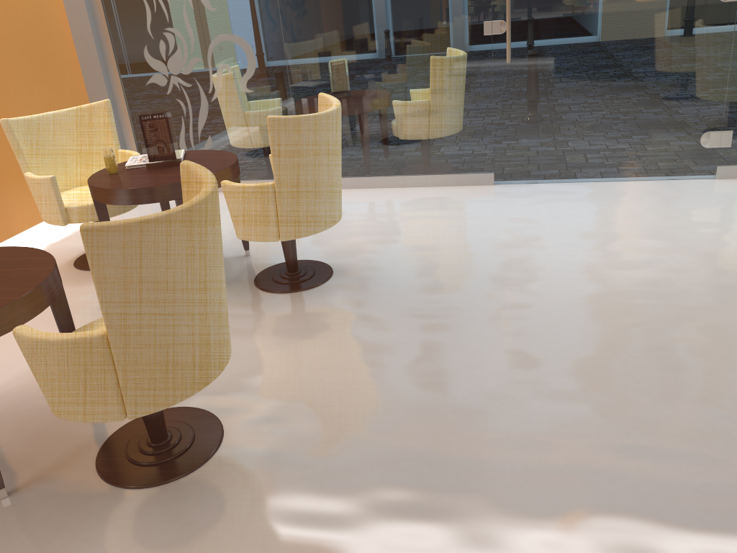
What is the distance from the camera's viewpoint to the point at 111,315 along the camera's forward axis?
1837 millimetres

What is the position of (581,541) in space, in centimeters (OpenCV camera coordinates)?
(62, 77, 186)

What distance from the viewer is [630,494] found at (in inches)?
79.1

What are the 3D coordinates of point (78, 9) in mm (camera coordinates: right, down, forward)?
(-2398, -2207, 5283)

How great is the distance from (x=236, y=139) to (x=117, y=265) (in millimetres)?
3965

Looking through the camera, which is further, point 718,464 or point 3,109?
point 3,109

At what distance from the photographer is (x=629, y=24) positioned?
4.52 m

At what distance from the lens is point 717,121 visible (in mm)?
4650

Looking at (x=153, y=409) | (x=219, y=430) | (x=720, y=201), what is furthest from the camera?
(x=720, y=201)

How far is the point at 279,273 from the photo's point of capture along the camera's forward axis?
387 centimetres

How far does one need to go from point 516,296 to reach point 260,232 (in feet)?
4.56

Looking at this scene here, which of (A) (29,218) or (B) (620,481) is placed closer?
(B) (620,481)

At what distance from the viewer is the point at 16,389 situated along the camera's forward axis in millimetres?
2943

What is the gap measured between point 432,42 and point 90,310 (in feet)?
10.2

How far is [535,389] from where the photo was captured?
2.57 metres

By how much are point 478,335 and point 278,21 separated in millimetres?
3314

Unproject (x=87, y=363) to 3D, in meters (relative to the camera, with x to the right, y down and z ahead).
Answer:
(-0.84, 0.26, 1.90)

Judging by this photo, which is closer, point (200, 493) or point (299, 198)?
point (200, 493)

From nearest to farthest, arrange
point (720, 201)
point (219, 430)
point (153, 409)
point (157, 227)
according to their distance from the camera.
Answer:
point (157, 227), point (153, 409), point (219, 430), point (720, 201)

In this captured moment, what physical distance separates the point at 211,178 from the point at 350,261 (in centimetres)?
189

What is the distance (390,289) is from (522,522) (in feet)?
5.84

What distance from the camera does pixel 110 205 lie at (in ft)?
13.4

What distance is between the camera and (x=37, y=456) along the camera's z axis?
8.09 feet
